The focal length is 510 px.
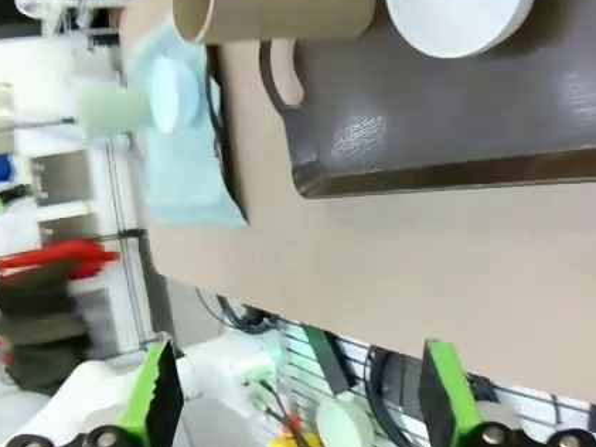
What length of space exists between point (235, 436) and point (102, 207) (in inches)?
88.17

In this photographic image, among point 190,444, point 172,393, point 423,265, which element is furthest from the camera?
point 190,444

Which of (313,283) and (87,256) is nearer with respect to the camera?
(313,283)

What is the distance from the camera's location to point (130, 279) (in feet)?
14.248

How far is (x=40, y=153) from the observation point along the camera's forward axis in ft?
12.910

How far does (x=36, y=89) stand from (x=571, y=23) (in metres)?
4.442

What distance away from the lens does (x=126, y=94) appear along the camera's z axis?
2.586 ft

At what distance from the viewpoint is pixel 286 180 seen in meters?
0.605

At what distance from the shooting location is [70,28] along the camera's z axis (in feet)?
10.533

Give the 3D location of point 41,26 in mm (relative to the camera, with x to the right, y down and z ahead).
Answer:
(-2212, -1707, 3845)

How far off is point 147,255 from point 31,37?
218.5 centimetres

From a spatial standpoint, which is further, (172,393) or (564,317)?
(564,317)

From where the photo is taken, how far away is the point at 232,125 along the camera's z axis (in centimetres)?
69.4

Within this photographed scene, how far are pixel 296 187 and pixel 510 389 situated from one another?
1.129 feet

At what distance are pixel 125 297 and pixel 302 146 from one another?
414.6 centimetres

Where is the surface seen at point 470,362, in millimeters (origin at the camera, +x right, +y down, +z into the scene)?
(148, 119, 413)

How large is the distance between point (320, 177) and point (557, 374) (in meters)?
0.303

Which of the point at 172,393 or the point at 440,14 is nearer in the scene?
the point at 172,393

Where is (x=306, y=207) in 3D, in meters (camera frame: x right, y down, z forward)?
(0.010, -0.018, 0.581)

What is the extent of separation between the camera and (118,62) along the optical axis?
13.891ft

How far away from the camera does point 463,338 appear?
0.416 meters

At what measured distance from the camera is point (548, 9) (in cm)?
29.3

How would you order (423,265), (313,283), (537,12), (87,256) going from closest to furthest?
(537,12) < (423,265) < (313,283) < (87,256)
